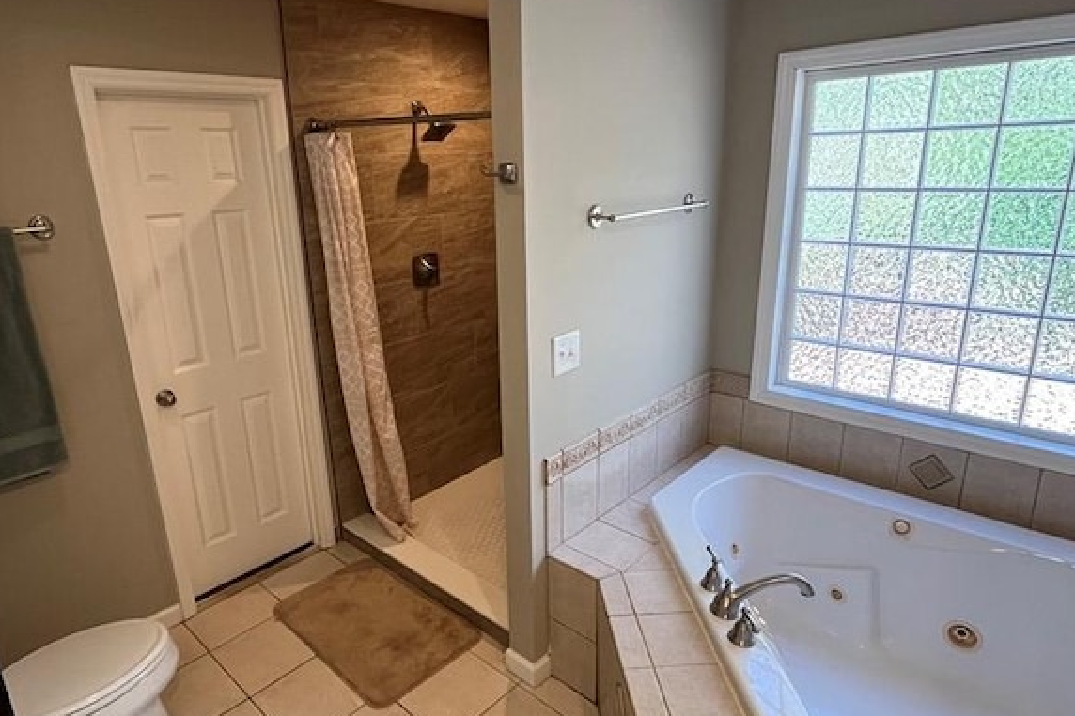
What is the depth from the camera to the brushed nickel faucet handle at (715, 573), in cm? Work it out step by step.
Edge pixels: (713, 547), (704, 591)
Actual span across the line of sight ≈ 13.1 cm
Span in pixels = √((713 − 704)² + (591 − 547)²) = 45 px
Focal length ≈ 650 px
Distance from the camera = focal length × actual span ÷ span in pixels = 650 × 13.1 ÷ 45 = 189.2 cm
